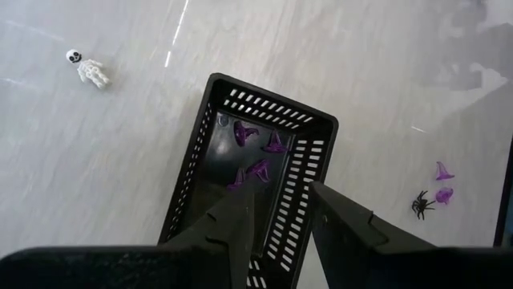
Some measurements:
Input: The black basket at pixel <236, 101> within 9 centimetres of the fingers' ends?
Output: no
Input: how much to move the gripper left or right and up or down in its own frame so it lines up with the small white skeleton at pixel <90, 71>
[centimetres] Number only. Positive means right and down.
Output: -14.5, -4.1
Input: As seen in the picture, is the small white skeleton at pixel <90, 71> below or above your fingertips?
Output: above
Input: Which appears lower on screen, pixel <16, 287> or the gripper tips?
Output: pixel <16, 287>
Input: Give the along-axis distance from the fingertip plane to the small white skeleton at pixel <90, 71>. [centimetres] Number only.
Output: 11.5
